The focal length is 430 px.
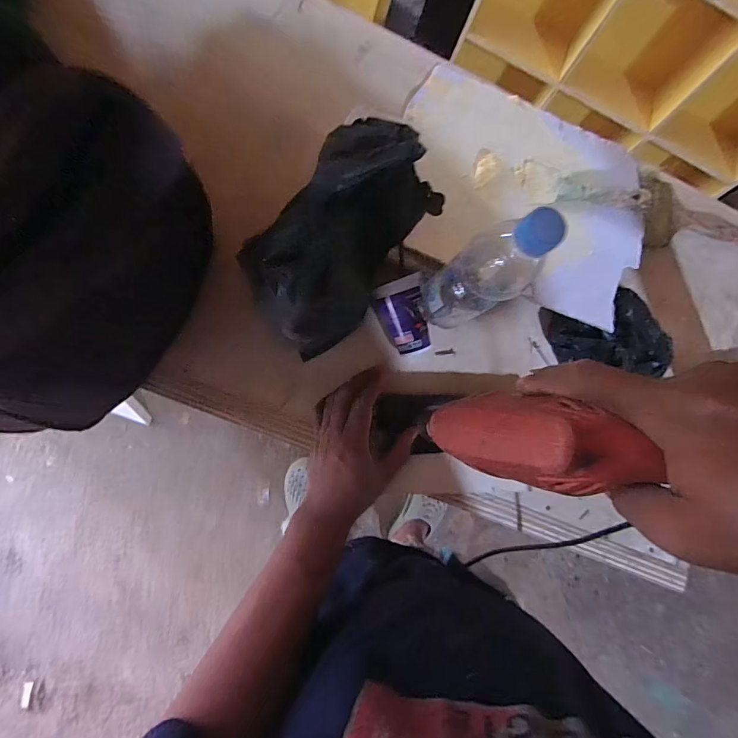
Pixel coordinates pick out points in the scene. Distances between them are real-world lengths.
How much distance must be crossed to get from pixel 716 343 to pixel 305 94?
2.156 feet

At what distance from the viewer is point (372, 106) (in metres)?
0.546

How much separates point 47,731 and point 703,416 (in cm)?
190.9

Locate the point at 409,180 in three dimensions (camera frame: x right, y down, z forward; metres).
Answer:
(0.041, -0.191, 0.436)

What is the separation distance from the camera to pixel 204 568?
53.08 inches

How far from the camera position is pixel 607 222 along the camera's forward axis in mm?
556

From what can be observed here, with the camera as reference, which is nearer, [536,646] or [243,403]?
[536,646]

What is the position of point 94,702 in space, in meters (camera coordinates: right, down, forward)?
(-0.851, 1.033, 1.333)

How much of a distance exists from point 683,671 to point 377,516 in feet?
4.160

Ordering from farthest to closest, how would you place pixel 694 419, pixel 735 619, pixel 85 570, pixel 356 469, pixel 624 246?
pixel 735 619 > pixel 85 570 > pixel 624 246 > pixel 356 469 > pixel 694 419

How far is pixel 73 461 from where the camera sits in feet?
4.304

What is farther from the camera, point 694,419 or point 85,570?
point 85,570

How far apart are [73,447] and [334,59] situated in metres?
1.320

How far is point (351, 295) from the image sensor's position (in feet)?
1.539

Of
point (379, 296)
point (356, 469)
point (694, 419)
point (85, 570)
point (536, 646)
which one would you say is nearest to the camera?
point (694, 419)

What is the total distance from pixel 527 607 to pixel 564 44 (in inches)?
70.18

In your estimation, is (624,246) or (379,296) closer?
(379,296)

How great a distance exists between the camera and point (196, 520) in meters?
1.356

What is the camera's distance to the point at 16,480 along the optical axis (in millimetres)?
1289

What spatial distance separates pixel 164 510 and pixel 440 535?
911mm

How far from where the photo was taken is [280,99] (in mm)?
530

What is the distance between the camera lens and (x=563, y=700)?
0.960 feet

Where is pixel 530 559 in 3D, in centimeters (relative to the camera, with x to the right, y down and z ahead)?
(56.8, 66.9, 150.8)
